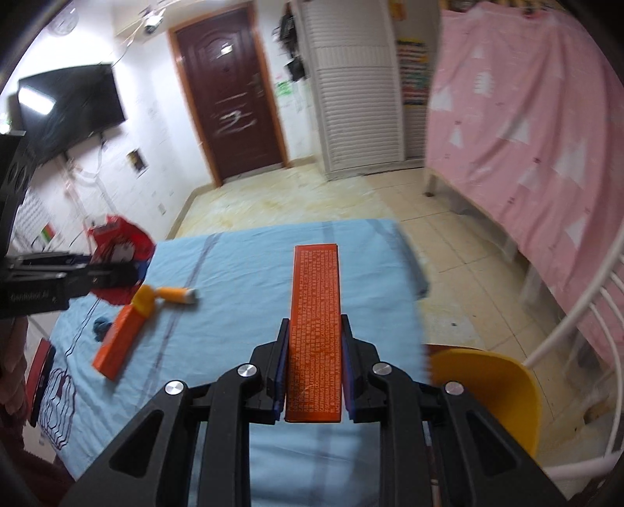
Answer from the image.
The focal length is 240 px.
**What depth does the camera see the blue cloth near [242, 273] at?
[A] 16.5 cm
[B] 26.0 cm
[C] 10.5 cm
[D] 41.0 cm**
[B] 26.0 cm

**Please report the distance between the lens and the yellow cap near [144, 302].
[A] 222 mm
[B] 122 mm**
[A] 222 mm

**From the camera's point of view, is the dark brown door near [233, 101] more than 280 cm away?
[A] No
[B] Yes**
[A] No

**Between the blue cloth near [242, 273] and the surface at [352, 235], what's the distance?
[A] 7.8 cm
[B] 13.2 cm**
[B] 13.2 cm

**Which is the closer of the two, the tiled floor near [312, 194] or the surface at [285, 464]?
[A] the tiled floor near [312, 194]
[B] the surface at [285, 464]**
[B] the surface at [285, 464]

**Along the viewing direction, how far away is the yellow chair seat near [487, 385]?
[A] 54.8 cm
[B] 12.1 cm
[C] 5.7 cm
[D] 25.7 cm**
[D] 25.7 cm

